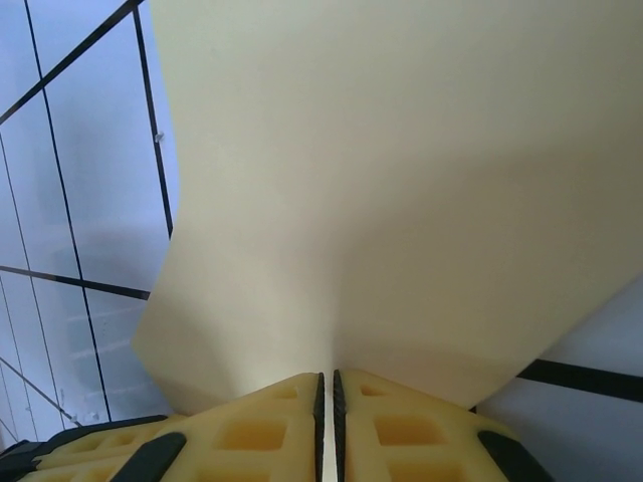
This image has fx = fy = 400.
Prompt: depth of point (221, 366)
Reply in plain English.
Response: Estimated at 5.1 in.

Prompt: Is point (55, 378) nearer to the camera than point (418, 418), or the other way round? Reply in plain English.
Response: Point (418, 418).

Prompt: Check which of point (109, 410) and point (560, 442) is farther from the camera. Reply in plain English.
Response: Point (109, 410), it's more distant.

Prompt: How far is point (386, 273) away from point (560, 442)? Reply in plain English.
Response: That's roughly 1.6 in.

Prompt: What is the distance between point (109, 410) and point (221, 366), measured point to point? Reply in plain English.
Response: That's roughly 5.0 in.

Prompt: Tell me how far into the scene point (386, 273) sits, measured from the camera. Reply in plain English.
Response: Point (386, 273) sits about 3.2 in away.

Prompt: Is point (443, 313) in excess of 1 in from the lens? Reply YES or NO.
Response: YES

